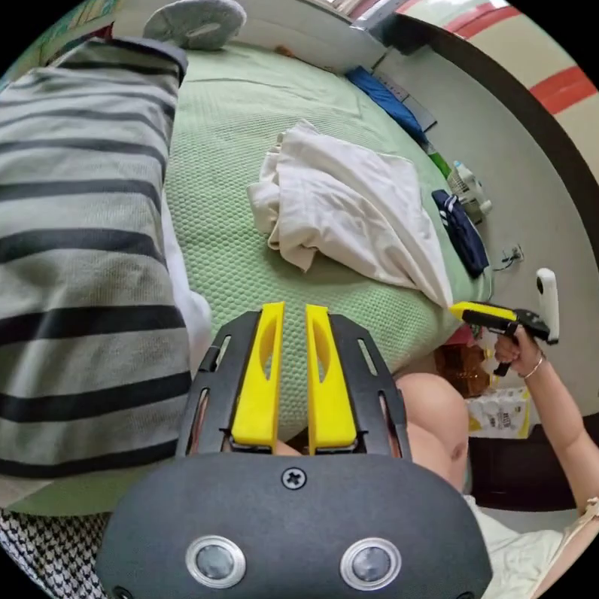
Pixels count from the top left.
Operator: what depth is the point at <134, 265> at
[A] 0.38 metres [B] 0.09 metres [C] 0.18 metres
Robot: [B] 0.09 metres
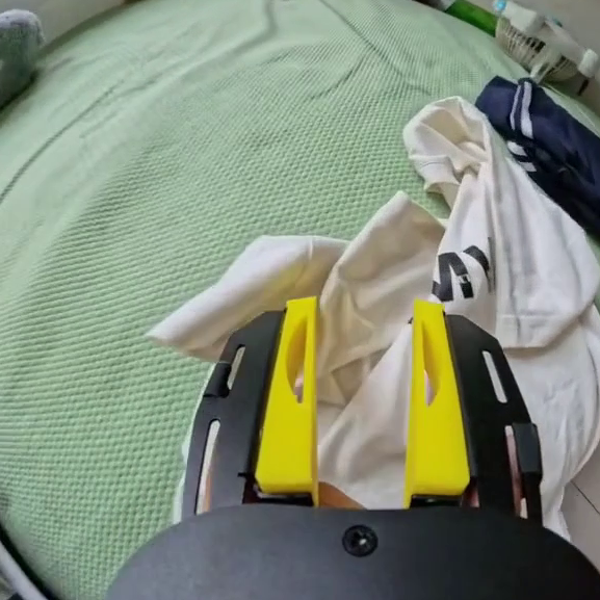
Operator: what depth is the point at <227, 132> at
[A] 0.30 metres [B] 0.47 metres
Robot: [A] 0.30 metres
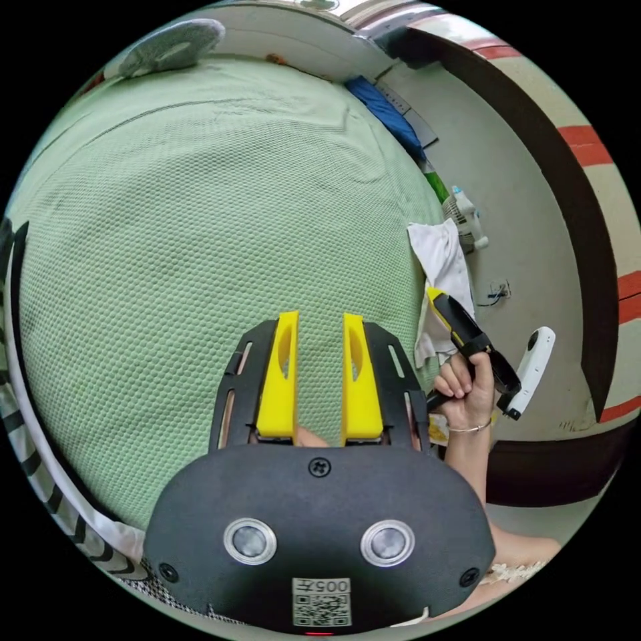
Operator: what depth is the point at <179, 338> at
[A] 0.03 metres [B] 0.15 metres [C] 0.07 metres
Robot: [B] 0.15 metres
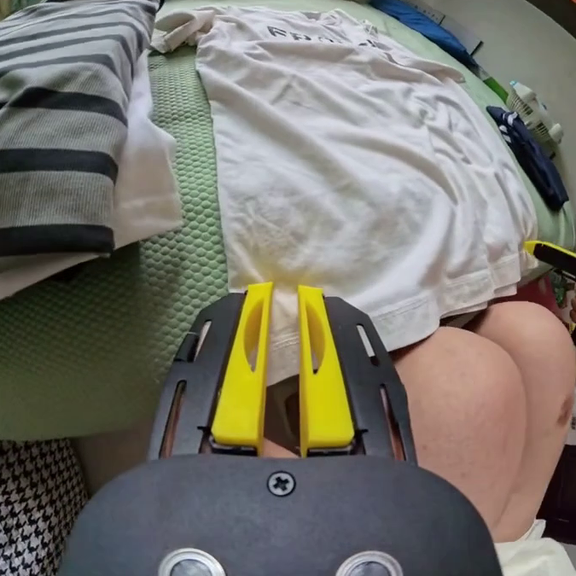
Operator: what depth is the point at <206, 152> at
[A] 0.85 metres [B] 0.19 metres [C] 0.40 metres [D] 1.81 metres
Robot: [B] 0.19 metres
